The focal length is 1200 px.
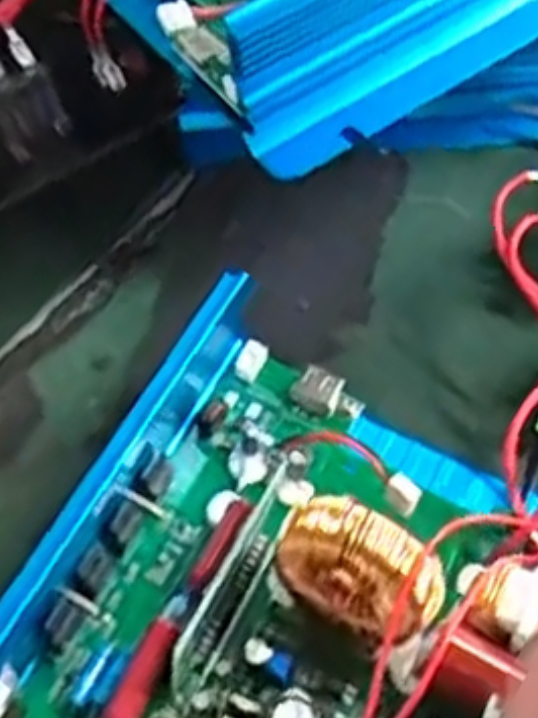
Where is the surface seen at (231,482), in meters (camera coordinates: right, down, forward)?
(-0.011, 0.035, 0.354)

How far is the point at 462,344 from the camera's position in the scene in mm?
407

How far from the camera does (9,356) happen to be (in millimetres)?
404

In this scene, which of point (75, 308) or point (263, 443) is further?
point (75, 308)

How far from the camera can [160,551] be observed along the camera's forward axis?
0.340 meters

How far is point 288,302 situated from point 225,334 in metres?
0.044

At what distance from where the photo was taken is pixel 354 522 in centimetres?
31.0

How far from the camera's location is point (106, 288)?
41.6 centimetres

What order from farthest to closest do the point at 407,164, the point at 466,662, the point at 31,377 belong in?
the point at 407,164, the point at 31,377, the point at 466,662

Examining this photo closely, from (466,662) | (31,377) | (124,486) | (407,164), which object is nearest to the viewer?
(466,662)

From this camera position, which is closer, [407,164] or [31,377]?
[31,377]

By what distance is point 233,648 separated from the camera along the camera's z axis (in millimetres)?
330

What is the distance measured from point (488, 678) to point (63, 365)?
16.9cm

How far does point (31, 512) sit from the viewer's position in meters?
0.365

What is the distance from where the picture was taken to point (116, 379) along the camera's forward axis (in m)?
0.390

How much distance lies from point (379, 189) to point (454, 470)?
0.117 meters

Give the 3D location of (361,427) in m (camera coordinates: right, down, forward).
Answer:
(0.029, 0.021, 0.377)

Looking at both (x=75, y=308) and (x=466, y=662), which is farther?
(x=75, y=308)

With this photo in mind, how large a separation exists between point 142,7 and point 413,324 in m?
0.148

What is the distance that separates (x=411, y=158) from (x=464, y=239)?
4.1 centimetres

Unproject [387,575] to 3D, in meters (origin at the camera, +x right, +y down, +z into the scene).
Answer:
(0.029, 0.052, 0.301)

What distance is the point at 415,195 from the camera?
44.0cm
